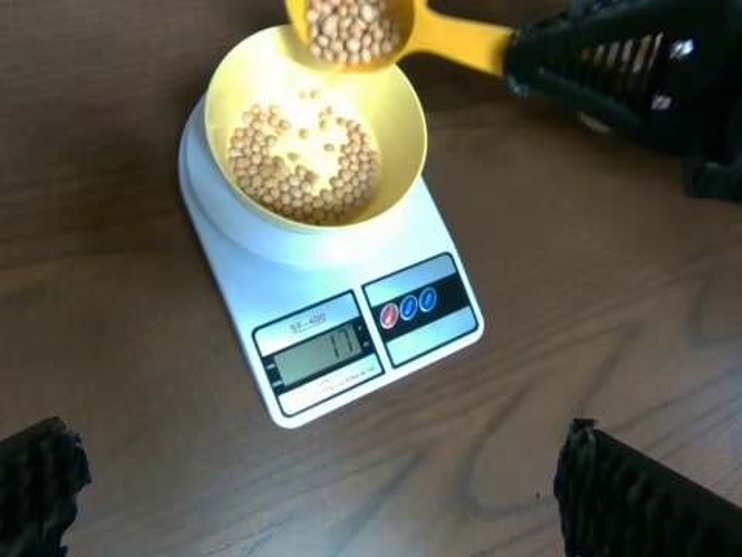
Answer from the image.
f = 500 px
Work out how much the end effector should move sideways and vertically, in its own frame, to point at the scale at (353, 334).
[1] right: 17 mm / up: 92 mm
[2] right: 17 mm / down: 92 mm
2
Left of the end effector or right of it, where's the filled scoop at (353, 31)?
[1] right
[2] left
1
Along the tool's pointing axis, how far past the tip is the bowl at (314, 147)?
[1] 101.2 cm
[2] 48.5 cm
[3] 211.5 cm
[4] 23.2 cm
4
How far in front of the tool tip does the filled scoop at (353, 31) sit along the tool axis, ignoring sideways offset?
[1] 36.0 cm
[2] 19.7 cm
2
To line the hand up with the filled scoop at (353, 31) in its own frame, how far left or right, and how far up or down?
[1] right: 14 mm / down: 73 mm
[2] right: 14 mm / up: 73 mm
2
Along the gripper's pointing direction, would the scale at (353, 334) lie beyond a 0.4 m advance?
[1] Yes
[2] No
2
